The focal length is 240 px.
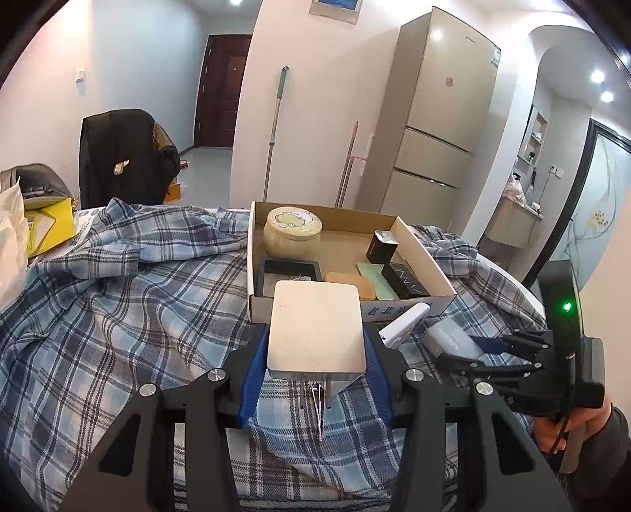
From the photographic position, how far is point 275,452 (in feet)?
0.402

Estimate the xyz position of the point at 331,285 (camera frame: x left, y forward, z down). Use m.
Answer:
(-0.008, 0.127, 0.010)

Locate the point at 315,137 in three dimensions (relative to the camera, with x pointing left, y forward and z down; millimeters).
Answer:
(-3, 1472, -868)

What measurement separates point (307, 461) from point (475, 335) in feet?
0.853

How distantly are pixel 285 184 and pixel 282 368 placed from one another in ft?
5.526

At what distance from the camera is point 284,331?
0.363 ft

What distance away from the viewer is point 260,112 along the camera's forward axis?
1325 millimetres

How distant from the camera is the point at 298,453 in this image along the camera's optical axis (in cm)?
12.7

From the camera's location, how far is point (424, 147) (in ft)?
3.650

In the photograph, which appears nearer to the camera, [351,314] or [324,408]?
[351,314]

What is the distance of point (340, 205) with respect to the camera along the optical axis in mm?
1551

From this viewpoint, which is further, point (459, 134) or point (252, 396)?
point (459, 134)

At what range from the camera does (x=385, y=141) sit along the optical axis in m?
1.306

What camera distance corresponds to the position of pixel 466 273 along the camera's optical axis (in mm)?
345

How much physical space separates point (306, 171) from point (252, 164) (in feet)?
1.243

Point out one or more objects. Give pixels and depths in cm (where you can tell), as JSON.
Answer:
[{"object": "black jacket", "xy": [122, 158], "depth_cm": 89.7}, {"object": "flat beige box", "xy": [316, 319], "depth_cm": 11.5}, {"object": "yellow bag", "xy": [47, 229]}, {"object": "fridge", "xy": [438, 118], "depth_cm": 100.4}, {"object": "cardboard tray", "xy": [418, 244], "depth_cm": 33.6}]

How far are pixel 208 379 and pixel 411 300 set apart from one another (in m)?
0.219

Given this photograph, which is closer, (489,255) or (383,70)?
(383,70)
